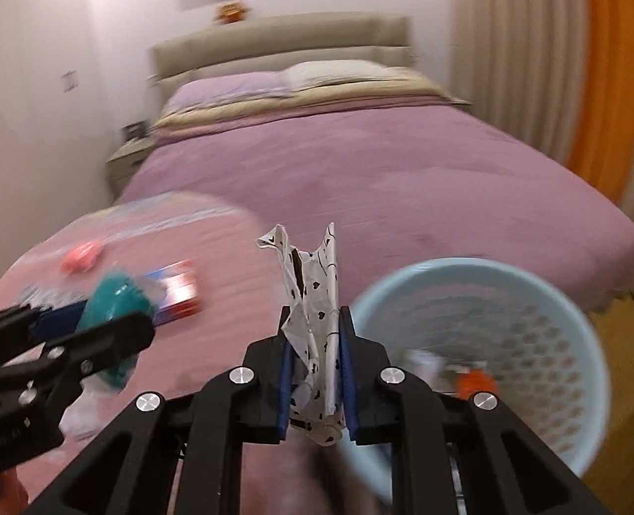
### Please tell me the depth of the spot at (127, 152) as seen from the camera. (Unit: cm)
175.2 cm

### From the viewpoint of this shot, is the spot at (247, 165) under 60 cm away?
No

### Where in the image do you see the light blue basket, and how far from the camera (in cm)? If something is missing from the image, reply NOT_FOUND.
(490, 298), 32.0 cm

